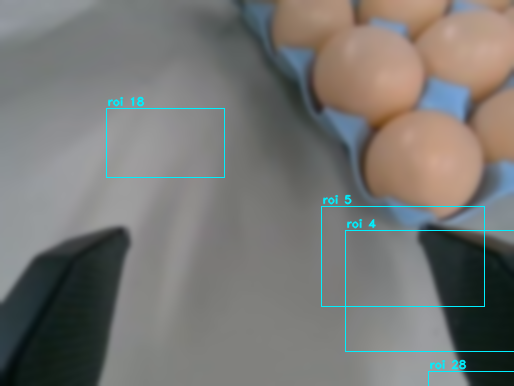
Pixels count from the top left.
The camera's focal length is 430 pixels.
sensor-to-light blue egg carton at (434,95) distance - 17.3 cm
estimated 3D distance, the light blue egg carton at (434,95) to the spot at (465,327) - 11.6 cm
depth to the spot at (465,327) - 8.3 cm
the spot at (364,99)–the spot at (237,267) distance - 8.2 cm
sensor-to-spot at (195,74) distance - 24.2 cm
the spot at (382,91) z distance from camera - 16.4 cm
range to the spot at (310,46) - 19.8 cm
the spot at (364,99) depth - 16.7 cm
